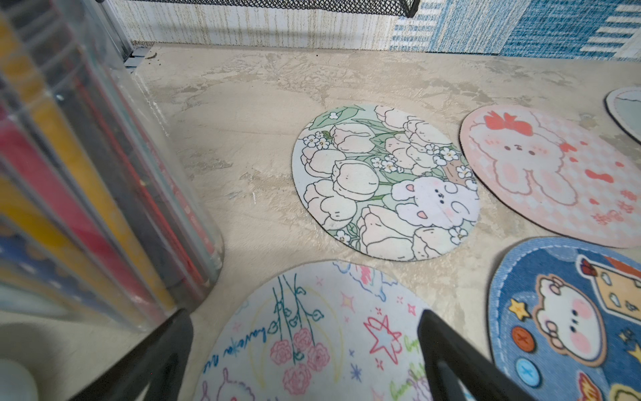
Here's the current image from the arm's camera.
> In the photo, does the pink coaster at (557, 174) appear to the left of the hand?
no
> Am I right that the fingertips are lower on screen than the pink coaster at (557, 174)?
yes
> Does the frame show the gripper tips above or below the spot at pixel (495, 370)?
above
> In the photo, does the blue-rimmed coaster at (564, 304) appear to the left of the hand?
no
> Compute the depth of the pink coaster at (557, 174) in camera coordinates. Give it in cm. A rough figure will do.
22 centimetres
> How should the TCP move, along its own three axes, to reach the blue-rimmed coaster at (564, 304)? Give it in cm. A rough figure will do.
18 centimetres right, 5 centimetres down, 4 centimetres forward
